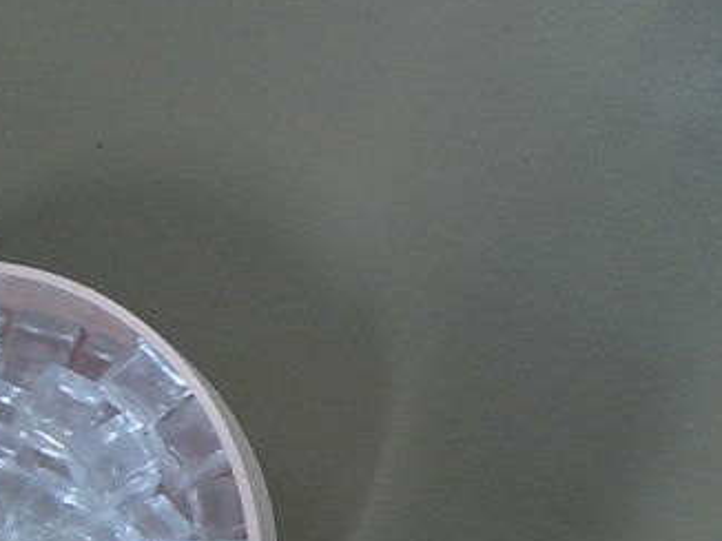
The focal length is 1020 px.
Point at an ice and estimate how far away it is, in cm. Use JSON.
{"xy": [140, 382], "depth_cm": 32.9}
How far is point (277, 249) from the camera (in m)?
0.408
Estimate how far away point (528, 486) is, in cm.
38.9
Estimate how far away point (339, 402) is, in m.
0.400
